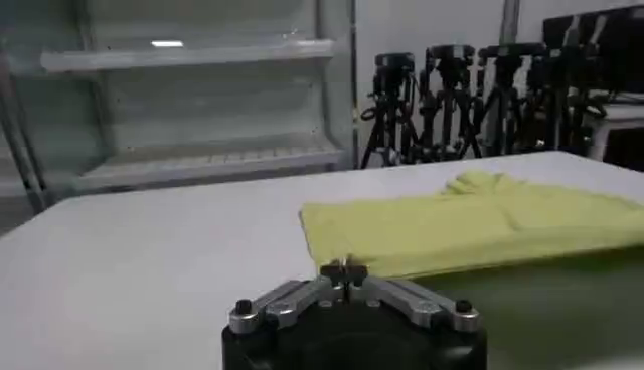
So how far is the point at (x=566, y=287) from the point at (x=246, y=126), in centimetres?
134.3 cm.
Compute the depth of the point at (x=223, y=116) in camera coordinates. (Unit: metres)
1.451 m.
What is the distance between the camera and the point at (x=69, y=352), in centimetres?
29.9 cm.
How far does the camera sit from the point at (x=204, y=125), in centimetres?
144.6 cm.
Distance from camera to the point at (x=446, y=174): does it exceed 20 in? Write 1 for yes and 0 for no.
1
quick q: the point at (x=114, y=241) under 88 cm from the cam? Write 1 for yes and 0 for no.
1
